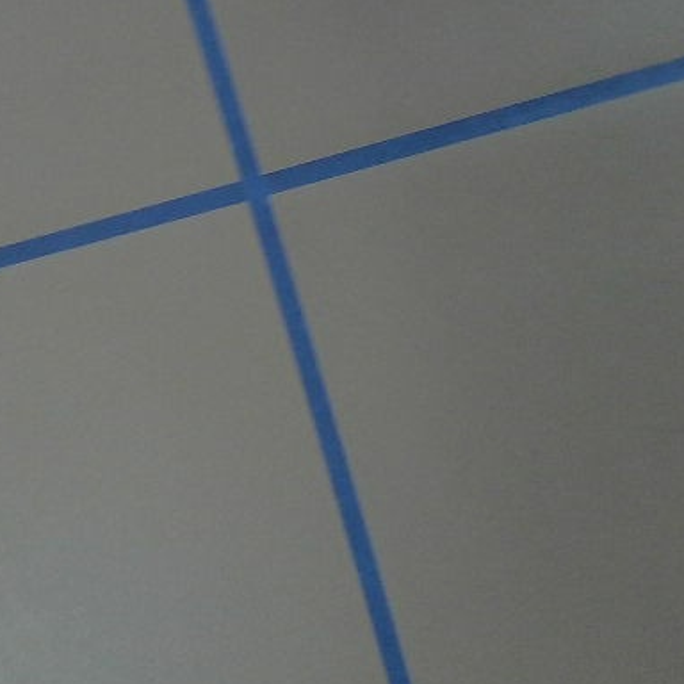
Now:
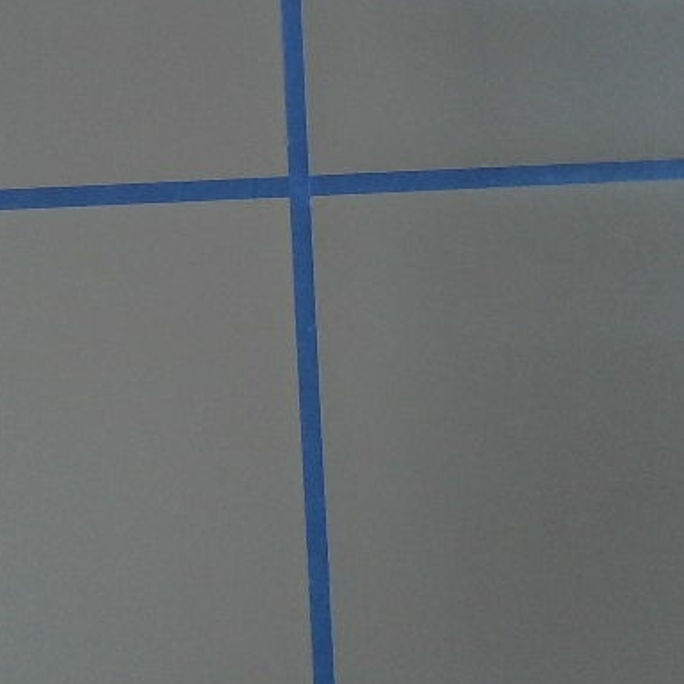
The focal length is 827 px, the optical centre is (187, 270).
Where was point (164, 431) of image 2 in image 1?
[274, 389]
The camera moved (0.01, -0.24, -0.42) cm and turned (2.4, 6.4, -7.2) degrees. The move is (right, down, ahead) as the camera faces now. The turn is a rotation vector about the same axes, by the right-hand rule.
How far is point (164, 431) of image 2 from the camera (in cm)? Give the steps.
Match in image 1: (274, 389)
Lens distortion: small
With the camera's turn undone = (274, 389) rotated by (-2.4, -6.4, 7.2) degrees = (164, 428)
Shift in y = 428 - 431 = -3 px, too small to triangulate
Depth ≈ 40.2 cm
